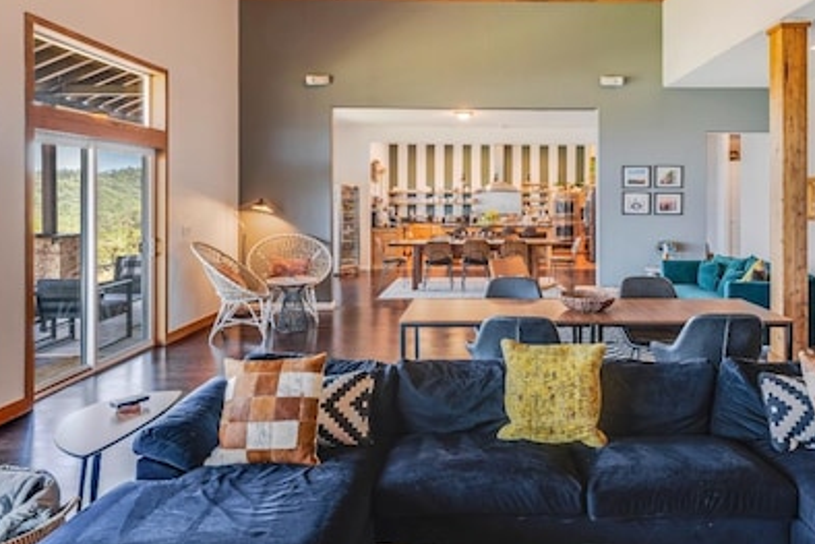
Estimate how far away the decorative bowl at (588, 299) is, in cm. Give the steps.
Opposite edges: (560, 298), (614, 301)
True span ~ 39.2 cm
Span in pixels = sqrt((614 - 560)**2 + (301 - 298)**2) = 54 px
Focal length ~ 670 px
Depth = focal length * true span / span in pixels = 670 * 39.2 / 54 = 486.4 cm
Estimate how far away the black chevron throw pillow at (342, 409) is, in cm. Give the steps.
Opposite edges: (346, 372), (346, 447)
True span ~ 32.8 cm
Span in pixels = 447 - 372 = 75 px
Depth = focal length * true span / span in pixels = 670 * 32.8 / 75 = 293.0 cm
